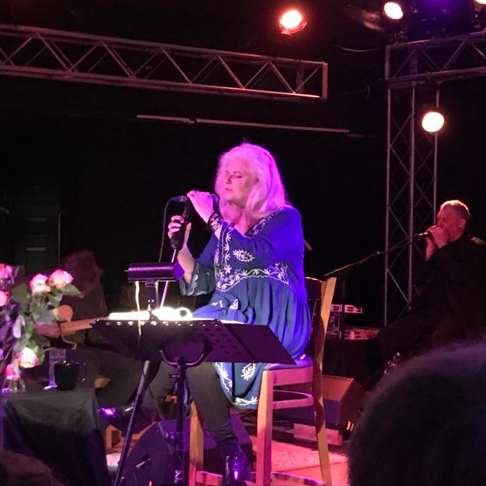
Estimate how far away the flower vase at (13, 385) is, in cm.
352.5
